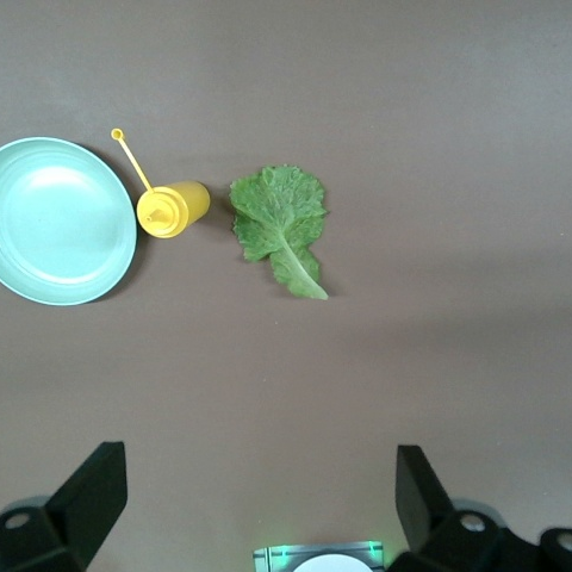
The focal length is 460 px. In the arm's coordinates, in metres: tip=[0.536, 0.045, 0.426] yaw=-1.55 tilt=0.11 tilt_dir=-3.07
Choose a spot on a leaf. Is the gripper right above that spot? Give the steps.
Leaf: pixel (281, 213)
Where the gripper would land: (281, 262)
Gap right in the picture ≈ 0.002 m
Gap up in the picture ≈ 0.057 m
Picture right, in the arm's axes = (cos(yaw), sin(yaw)) = (cos(-1.55), sin(-1.55)) = (0.021, -1.000)
Picture up, in the arm's axes = (-sin(yaw), cos(yaw)) = (1.000, 0.021)
Move = gap right * picture right + gap up * picture up = 0.002 * (0.021, -1.000) + 0.057 * (1.000, 0.021) = (0.057, -0.001) m
New position = tip + move = (0.536, 0.045) + (0.057, -0.001) = (0.593, 0.044) m
Distance to move = sqrt(0.057^2 + (-0.001)^2) = 0.057 m
Lined up (within 0.02 m)? 0.057 >= 0.02, so no
